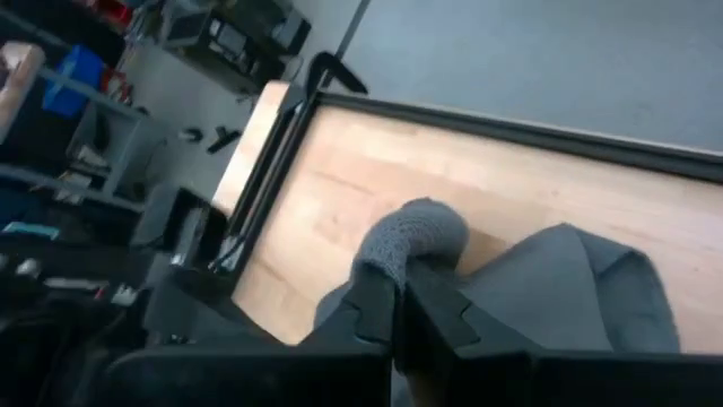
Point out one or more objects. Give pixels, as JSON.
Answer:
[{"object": "towel", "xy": [409, 240]}]

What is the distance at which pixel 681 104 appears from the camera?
1076 millimetres

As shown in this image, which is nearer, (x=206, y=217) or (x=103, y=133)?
(x=206, y=217)

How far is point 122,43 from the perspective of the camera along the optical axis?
382.7cm

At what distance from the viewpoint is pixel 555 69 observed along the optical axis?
4.349 ft

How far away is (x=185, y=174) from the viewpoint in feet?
8.387

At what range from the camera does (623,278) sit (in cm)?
32.2

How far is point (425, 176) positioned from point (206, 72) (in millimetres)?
2190

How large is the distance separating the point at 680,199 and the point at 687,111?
1.024 meters

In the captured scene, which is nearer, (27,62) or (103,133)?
(27,62)

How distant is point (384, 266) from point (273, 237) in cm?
55.3

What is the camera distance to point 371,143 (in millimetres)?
559

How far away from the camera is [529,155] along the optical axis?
418mm

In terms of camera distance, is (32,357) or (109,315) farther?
(109,315)

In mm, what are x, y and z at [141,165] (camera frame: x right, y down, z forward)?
(-1831, -329, 3014)

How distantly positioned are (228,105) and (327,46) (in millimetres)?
819

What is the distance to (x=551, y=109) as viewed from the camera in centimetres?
129.3

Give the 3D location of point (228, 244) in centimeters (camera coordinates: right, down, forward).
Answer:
(-23.9, 7.0, 65.1)
